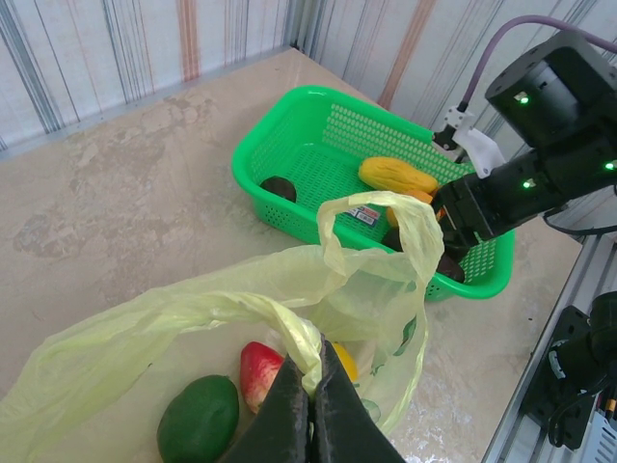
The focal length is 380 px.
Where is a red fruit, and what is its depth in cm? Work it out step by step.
Position in the image: (260, 372)
Opposite edges: (242, 394), (267, 347)
Size in pixels = √((267 − 242)² + (394 − 347)²) = 53 px
Actual size ≈ 5.2 cm
Distance = focal length × actual size / size in pixels = 380 × 5.2 / 53 = 37.3 cm
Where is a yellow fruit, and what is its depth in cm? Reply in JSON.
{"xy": [397, 177], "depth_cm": 58.3}
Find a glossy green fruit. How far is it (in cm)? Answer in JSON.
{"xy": [199, 420], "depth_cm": 33.3}
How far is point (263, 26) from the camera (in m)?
0.80
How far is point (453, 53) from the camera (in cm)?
69.0
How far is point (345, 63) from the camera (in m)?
0.85
